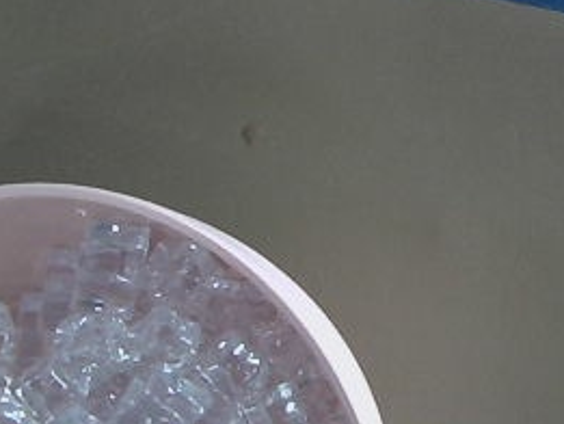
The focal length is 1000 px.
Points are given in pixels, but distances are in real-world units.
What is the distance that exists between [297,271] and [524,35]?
11.8 centimetres

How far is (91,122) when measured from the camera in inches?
15.56

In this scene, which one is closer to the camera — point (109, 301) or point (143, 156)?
point (109, 301)

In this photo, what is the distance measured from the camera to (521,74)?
34.0cm

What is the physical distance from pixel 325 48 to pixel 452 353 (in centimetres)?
11.8

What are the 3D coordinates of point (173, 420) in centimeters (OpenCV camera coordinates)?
(-3.3, 6.6, 33.9)

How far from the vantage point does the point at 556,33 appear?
13.18 inches

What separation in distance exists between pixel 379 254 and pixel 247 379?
0.065m

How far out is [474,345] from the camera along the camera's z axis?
0.351 m

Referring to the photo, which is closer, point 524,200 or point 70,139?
point 524,200

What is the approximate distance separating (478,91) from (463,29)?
0.023m

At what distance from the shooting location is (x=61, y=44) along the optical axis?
0.398m

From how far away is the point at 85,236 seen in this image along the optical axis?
343 mm

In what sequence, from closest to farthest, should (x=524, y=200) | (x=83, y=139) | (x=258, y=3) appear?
1. (x=524, y=200)
2. (x=258, y=3)
3. (x=83, y=139)

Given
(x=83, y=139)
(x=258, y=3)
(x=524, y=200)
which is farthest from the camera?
(x=83, y=139)

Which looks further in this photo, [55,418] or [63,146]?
[63,146]

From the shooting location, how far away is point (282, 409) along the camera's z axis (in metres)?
0.330

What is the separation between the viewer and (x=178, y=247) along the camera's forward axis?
1.110 ft

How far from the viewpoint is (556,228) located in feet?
1.113

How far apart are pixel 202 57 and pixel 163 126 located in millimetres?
30

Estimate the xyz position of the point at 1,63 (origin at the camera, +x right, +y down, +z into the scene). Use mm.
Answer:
(-108, -58, 407)

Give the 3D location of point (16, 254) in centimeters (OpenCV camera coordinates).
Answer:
(-8.6, 1.3, 34.9)

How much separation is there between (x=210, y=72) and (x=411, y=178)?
0.282ft
